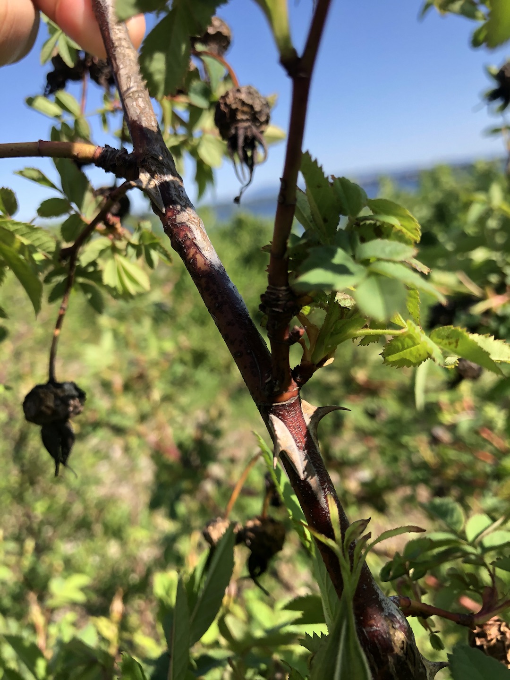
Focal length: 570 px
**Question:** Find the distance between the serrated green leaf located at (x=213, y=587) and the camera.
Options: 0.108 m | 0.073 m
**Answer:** 0.108 m

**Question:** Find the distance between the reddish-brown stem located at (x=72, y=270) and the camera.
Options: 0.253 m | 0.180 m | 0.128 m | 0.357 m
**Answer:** 0.128 m

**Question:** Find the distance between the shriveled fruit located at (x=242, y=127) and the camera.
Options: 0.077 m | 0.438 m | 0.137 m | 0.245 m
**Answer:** 0.137 m

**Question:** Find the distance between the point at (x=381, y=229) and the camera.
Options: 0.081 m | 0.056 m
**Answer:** 0.081 m

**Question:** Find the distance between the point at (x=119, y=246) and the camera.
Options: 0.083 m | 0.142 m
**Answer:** 0.142 m

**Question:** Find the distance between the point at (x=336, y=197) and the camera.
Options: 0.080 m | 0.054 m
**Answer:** 0.080 m

